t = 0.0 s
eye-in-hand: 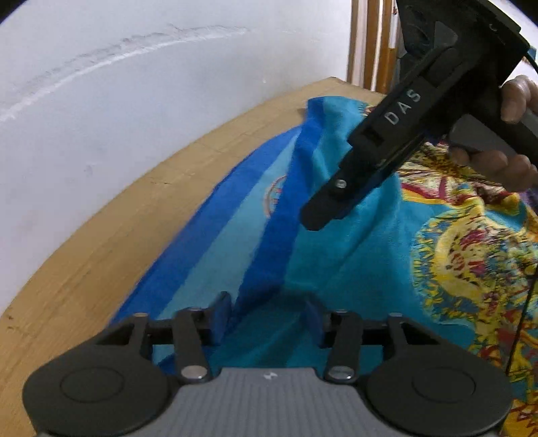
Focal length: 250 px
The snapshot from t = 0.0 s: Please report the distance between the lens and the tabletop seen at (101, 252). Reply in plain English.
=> Along the camera's viewing axis, the tabletop seen at (101, 252) is 244 millimeters out.
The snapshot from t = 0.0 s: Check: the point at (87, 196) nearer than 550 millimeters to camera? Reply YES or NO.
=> YES
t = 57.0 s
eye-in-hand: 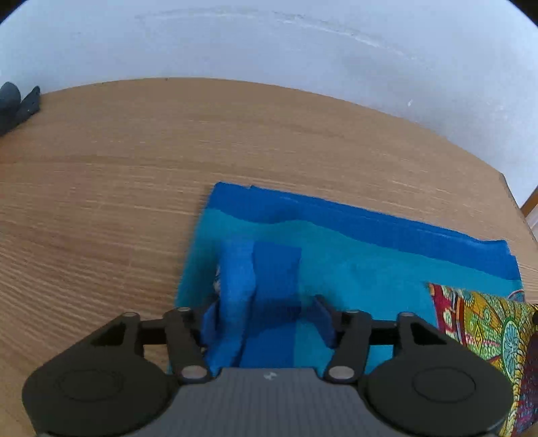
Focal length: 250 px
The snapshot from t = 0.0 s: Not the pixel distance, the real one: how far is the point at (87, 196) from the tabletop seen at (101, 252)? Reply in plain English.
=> The tabletop seen at (101, 252) lies at a distance from the point at (87, 196) of about 82 millimeters.
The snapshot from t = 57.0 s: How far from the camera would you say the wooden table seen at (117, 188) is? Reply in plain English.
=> The estimated depth of the wooden table seen at (117, 188) from the camera is 224 millimeters.
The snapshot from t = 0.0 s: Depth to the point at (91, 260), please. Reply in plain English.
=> The scene depth at the point at (91, 260) is 236 millimeters.
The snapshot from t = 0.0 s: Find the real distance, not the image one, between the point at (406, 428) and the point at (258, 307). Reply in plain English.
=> In the real scene, the point at (406, 428) and the point at (258, 307) are separated by 158 millimeters, point to point.
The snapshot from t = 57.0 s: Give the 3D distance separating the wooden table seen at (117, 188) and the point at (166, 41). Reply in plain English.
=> The wooden table seen at (117, 188) and the point at (166, 41) sit about 367 millimeters from each other.
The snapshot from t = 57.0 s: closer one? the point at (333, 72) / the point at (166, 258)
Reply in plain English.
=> Comparing the point at (333, 72) with the point at (166, 258), the nearer to the camera is the point at (166, 258).
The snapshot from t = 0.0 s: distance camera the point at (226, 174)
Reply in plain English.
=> The picture puts the point at (226, 174) at a depth of 330 millimeters.
